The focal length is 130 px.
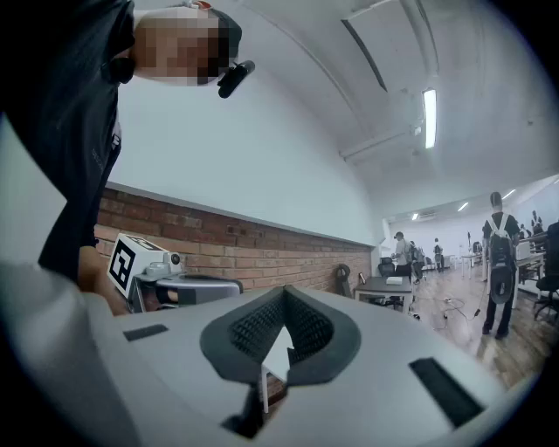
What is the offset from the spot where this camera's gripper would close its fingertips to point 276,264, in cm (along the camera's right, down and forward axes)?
(-2.6, 22.6, 74.0)

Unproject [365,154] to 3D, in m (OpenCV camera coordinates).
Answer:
(1.632, -1.301, 2.157)

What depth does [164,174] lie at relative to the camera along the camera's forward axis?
1.262 feet

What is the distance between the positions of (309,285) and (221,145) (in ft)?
3.80

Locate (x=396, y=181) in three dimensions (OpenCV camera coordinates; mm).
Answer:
(2690, -957, 2461)

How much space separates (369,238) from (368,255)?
0.54m

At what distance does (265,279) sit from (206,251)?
392 mm

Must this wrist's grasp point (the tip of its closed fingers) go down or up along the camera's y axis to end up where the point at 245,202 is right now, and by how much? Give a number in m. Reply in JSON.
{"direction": "up", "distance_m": 0.148}

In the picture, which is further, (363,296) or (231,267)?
(363,296)

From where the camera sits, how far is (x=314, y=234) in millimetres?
1038

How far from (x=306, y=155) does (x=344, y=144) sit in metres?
1.51

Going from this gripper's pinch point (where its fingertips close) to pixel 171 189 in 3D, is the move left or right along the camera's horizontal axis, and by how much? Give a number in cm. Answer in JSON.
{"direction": "left", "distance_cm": 39.9}

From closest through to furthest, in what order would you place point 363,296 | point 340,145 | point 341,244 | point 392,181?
point 341,244, point 363,296, point 340,145, point 392,181

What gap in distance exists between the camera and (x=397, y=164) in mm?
2288

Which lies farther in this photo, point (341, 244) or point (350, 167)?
point (350, 167)

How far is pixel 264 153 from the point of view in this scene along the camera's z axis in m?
0.76

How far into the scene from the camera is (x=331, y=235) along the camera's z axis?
1149 millimetres

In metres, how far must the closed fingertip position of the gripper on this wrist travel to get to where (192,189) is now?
0.52

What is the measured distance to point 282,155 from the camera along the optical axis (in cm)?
87.9

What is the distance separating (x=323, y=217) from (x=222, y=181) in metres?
0.84

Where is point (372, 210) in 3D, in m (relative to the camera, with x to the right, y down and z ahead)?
(2.224, -0.270, 2.859)

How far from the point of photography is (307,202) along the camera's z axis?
976mm

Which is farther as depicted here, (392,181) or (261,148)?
(392,181)

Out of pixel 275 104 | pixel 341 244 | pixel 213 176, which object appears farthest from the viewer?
pixel 341 244

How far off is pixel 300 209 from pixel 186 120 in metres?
0.83

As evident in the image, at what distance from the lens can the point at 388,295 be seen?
1277 mm

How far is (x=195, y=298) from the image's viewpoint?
132 millimetres
